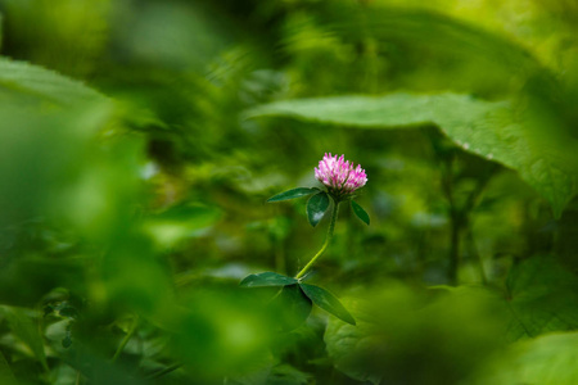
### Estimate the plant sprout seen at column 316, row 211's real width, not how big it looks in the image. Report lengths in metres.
0.054 metres or so.

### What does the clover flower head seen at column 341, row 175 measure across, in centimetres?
2.6 centimetres

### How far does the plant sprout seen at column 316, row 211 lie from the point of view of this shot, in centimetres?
I'd estimate 38.5 centimetres.

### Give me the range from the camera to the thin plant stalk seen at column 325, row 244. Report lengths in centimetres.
37.9 centimetres.

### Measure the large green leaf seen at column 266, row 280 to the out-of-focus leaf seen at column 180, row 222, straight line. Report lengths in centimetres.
Straight line: 7.6 centimetres.

